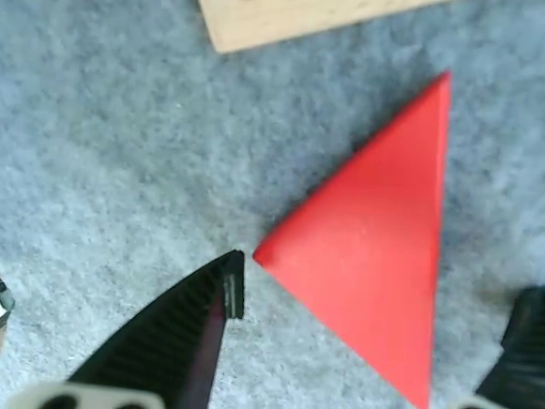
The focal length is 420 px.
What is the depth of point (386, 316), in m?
0.110
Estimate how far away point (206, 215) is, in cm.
12.3
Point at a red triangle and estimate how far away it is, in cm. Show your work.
Location: (354, 253)
Edges: (274, 229), (439, 241)
Span in pixels = sqrt((439 - 274)^2 + (241 - 229)^2) = 165 px
Actual span: about 4.1 cm
Depth = focal length * actual span / span in pixels = 420 * 4.1 / 165 = 10.4 cm
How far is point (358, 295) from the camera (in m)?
0.110
